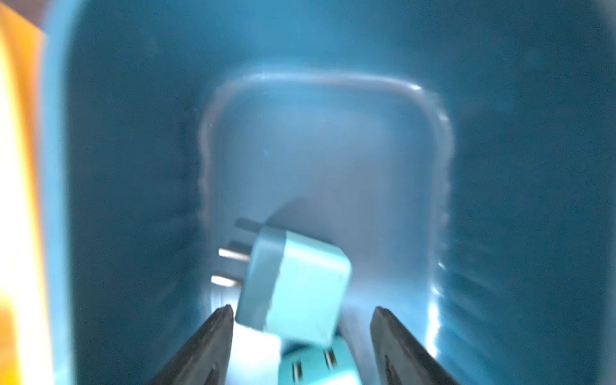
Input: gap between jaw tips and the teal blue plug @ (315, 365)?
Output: 3.5 centimeters
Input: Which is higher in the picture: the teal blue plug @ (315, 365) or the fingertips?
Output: the fingertips
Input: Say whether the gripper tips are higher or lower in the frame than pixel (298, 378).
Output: higher
